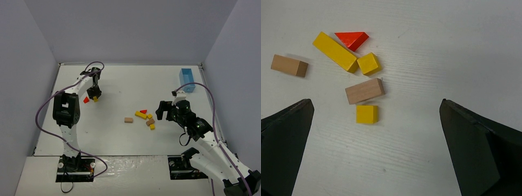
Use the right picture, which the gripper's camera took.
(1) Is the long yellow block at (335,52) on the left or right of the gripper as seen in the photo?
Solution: My answer: left.
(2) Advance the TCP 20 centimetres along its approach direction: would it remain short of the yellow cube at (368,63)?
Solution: No.
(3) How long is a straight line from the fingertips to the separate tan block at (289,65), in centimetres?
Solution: It measures 23.1 centimetres.
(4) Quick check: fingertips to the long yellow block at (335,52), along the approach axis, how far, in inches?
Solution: Approx. 5.9 inches.
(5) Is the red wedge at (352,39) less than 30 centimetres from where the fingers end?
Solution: Yes.
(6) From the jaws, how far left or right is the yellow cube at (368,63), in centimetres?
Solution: I'd say 1.0 centimetres to the left.
